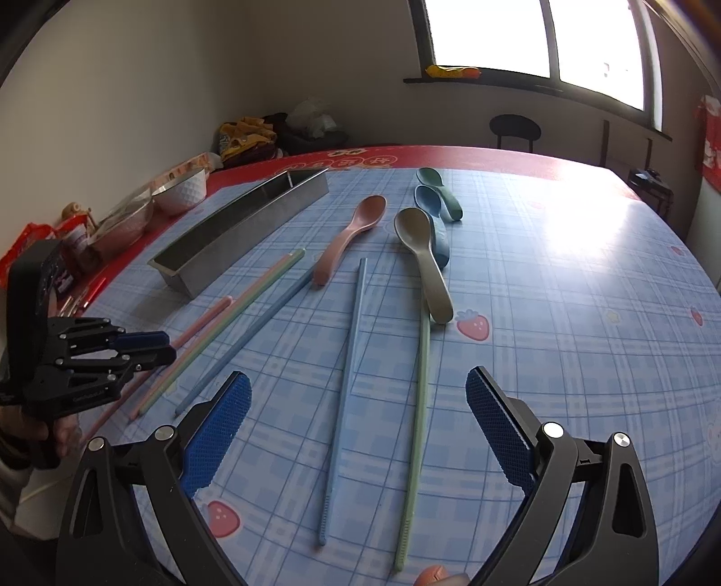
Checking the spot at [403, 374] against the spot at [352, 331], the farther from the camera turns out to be the spot at [352, 331].
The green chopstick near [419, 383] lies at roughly 157 mm from the camera.
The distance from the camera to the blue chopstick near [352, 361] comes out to 177 mm.
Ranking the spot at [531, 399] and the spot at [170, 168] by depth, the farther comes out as the spot at [170, 168].
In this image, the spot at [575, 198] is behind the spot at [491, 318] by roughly 131 mm.
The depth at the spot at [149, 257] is 391 mm.
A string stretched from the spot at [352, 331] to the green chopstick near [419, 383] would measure 61 mm.
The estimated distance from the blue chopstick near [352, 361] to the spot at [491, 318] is 106 mm.
